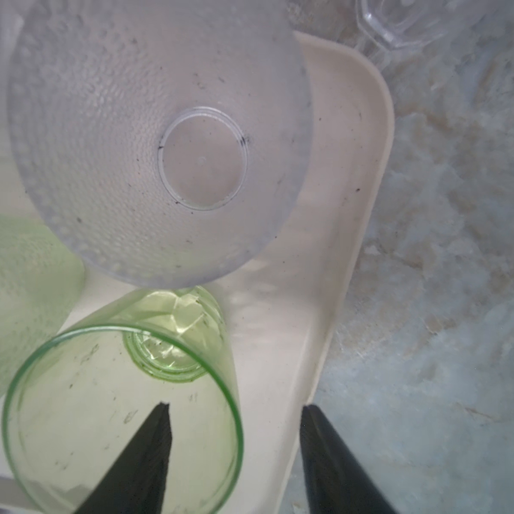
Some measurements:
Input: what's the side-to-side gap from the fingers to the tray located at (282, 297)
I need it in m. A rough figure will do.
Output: 0.03 m to the right.
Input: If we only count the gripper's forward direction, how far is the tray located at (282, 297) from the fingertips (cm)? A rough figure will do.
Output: 7 cm.
